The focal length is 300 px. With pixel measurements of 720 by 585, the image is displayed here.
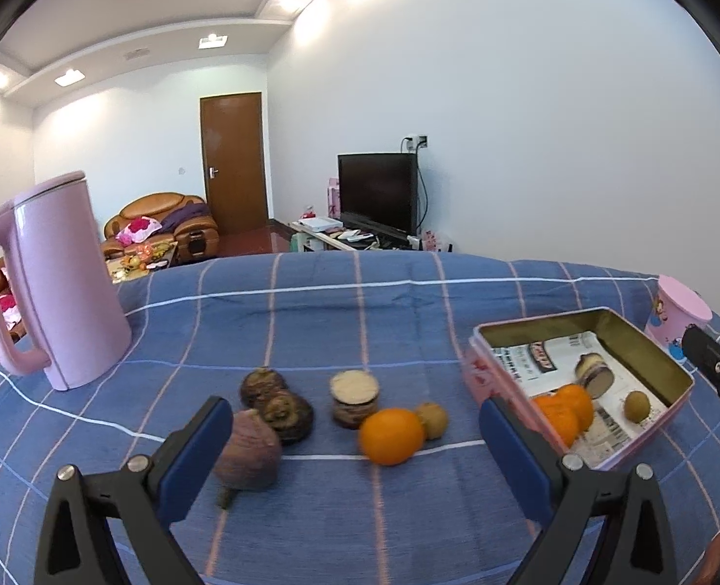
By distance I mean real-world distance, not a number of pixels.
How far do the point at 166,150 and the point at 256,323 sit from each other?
164.01 inches

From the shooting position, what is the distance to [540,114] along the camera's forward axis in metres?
0.893

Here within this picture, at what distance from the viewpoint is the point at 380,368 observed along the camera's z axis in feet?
0.823

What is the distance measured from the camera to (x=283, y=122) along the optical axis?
124.90 inches

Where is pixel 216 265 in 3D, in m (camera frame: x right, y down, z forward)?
(-0.170, -0.034, 0.326)

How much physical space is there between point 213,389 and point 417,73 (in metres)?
1.805

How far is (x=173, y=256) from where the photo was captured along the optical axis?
1.751 m

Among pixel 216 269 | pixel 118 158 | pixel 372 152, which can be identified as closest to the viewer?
pixel 216 269

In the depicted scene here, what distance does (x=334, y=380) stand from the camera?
19.9 cm

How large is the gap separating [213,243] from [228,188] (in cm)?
128.8

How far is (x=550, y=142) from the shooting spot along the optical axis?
90.0cm

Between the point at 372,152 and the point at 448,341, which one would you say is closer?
the point at 448,341

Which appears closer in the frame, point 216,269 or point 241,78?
point 216,269

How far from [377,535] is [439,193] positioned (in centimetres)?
158.5

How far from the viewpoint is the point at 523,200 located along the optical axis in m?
1.093

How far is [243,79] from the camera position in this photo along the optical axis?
10.587 ft

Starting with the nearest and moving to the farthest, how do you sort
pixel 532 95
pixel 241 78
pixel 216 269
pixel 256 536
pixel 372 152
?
pixel 256 536 < pixel 216 269 < pixel 532 95 < pixel 372 152 < pixel 241 78

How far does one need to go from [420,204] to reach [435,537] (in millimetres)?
1666

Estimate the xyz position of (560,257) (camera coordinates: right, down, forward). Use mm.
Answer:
(802, -153, 999)

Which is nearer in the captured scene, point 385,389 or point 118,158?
point 385,389

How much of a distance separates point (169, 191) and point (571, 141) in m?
4.190

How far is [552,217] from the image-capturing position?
3.267ft

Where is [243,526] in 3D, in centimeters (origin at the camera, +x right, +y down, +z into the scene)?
(-6.5, 12.9, 11.9)
